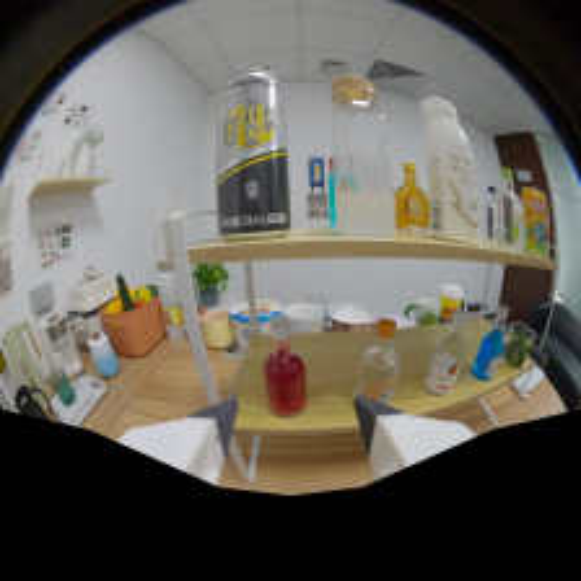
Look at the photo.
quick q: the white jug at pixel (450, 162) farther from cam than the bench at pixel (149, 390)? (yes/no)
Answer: no
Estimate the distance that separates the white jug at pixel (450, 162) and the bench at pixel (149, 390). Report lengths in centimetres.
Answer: 65.4
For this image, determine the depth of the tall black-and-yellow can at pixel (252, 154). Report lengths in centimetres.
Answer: 12.7
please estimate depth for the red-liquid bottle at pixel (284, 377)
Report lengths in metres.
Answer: 0.184
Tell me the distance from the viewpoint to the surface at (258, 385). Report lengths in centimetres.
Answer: 25.2
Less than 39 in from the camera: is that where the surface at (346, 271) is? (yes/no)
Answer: no
